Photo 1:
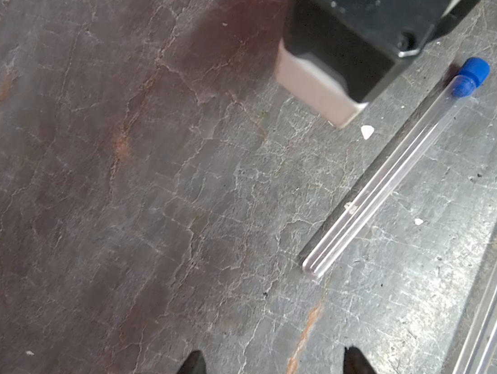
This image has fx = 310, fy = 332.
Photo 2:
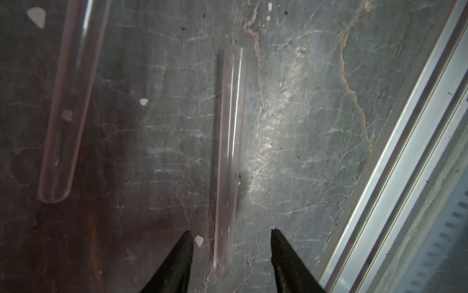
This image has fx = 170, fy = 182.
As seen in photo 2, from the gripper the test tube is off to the left.
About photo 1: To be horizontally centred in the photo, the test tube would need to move left.
